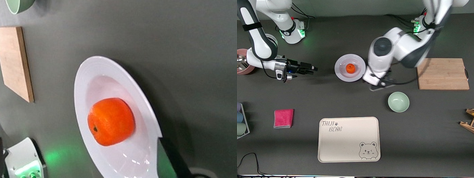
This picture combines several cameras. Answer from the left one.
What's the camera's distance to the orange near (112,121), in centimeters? The orange near (112,121) sits about 36.4 centimeters away.
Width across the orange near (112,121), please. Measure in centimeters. Roughly 6.5 centimeters.
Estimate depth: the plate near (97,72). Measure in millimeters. Approximately 408 millimeters.
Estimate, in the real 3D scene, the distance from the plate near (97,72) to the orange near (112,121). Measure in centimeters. It's about 8.0 centimeters.
